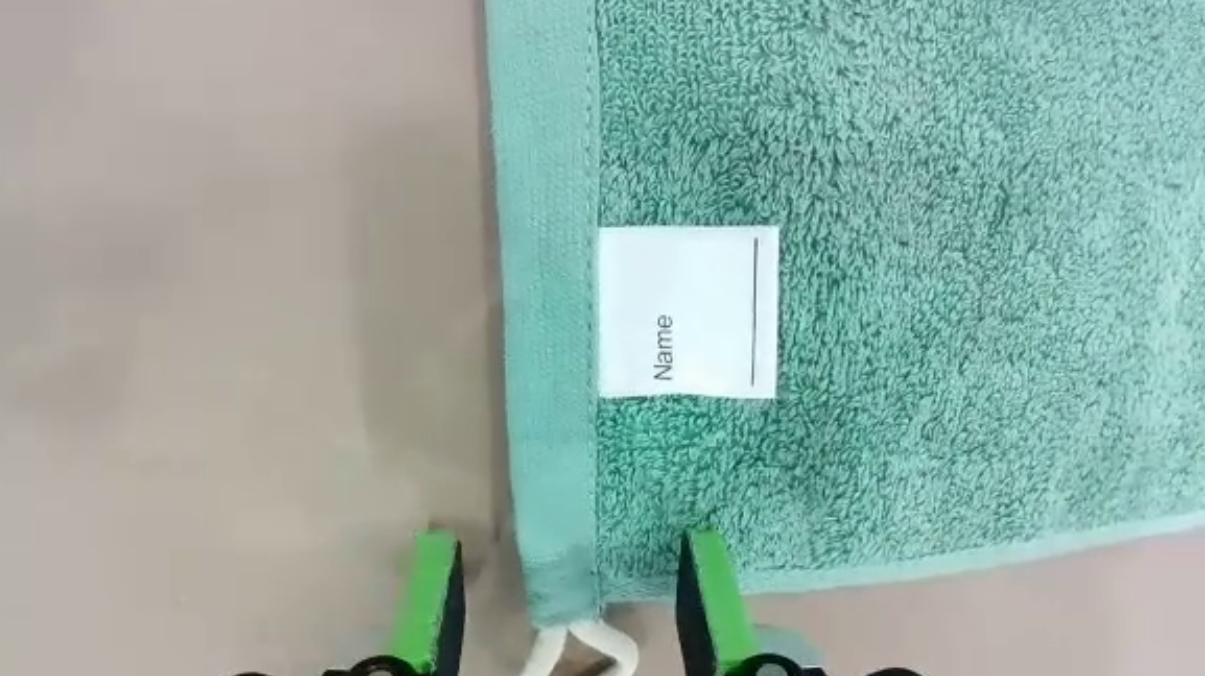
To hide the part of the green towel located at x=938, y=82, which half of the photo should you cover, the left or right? right
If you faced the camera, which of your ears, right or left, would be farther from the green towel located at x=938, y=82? right
